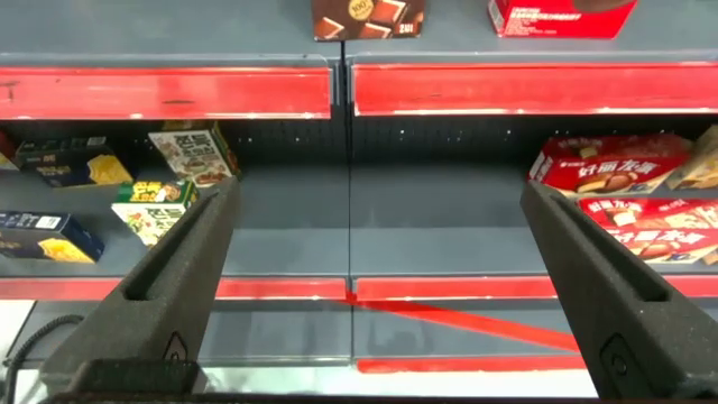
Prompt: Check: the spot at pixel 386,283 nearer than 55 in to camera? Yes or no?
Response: Yes

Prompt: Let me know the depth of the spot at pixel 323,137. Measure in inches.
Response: 30.0 in

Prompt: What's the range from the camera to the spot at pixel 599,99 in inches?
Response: 13.2 in

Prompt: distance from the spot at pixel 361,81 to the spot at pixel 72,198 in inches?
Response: 28.2 in

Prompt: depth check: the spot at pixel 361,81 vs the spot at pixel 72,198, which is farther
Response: The spot at pixel 72,198

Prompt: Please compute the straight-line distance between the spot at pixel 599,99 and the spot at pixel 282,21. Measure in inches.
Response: 11.4 in

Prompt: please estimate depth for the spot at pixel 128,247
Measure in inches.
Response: 26.4 in

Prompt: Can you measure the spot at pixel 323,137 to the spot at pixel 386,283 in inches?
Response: 12.4 in

